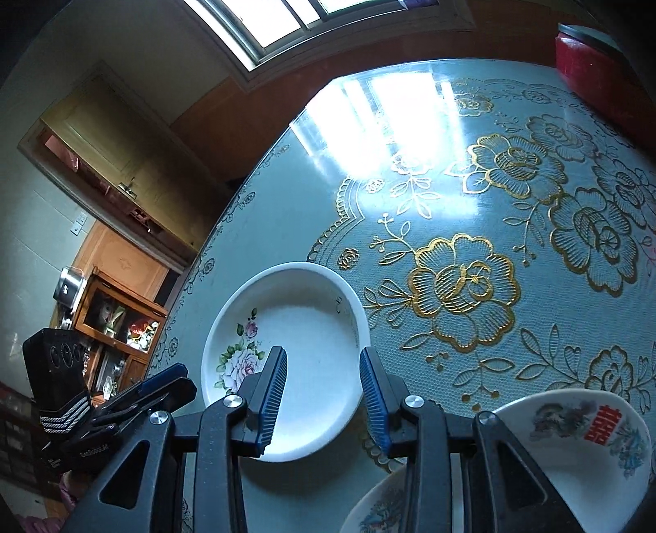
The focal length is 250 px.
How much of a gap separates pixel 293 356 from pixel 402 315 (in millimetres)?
90

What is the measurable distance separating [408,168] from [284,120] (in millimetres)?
1572

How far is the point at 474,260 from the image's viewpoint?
0.167 meters

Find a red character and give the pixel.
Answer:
[604, 425]

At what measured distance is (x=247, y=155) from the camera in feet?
6.091

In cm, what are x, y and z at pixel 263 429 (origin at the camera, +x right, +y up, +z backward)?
(-2.0, -4.8, -7.4)

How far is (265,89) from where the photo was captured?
1.184m

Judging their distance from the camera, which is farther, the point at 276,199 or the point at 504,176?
the point at 276,199

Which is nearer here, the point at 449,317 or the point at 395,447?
the point at 395,447

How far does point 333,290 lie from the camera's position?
18.5 centimetres

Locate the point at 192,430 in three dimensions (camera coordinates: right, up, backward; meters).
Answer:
(-0.044, -0.048, -0.066)

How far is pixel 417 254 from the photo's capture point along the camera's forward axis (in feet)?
0.635

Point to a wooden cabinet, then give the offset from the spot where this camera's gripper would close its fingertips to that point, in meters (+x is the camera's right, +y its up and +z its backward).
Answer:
(119, 328), offset (-1.587, -0.292, -1.342)

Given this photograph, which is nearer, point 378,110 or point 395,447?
point 395,447

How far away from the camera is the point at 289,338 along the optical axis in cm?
20.4

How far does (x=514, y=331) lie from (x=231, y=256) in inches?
12.56

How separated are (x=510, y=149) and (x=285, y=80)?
4.774ft

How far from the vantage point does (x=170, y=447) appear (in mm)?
57

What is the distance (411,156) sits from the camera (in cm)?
25.0
